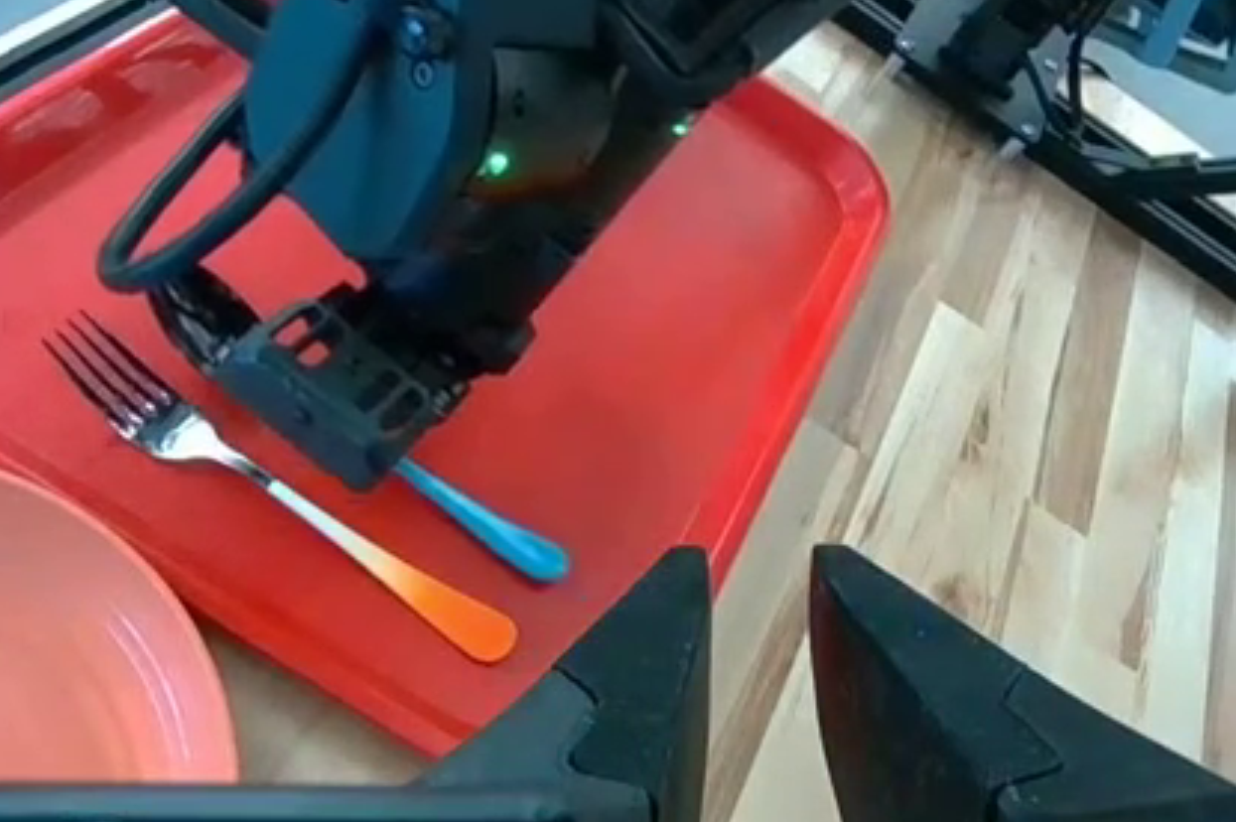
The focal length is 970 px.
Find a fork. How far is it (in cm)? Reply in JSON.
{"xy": [135, 400], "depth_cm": 36.8}
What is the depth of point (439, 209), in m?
0.23
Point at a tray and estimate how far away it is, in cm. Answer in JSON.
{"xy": [620, 445], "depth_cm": 45.1}
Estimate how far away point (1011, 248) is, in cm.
66.3
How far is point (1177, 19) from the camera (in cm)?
182.6
